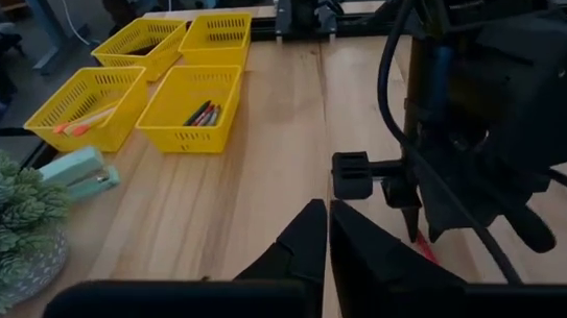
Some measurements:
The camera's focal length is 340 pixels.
How far does the camera sit from the spot at column 199, row 177 (cm)?
44.3 cm.
Camera-to-spot at column 209, row 101 range (cm)?
54.8 cm.
For the spot at column 75, row 0 and the spot at column 365, row 205, how much farther from the camera is the first (cm)?
289.1 cm.
Which has the larger depth value, the spot at column 480, row 182 or the spot at column 74, row 218?
The spot at column 74, row 218.
Need depth of the spot at column 330, row 271 from the camera. In cm, please.
33.6 cm.
What is the distance between the spot at column 480, row 182 and the spot at column 199, row 177, measured point to point (cm)?
32.7 cm.
distance from the spot at column 330, row 271 to the spot at column 74, row 218 (cm)?
30.7 cm.
In the actual world, the spot at column 209, row 101 is how far from the spot at column 365, row 205 (cm)?
30.4 cm.
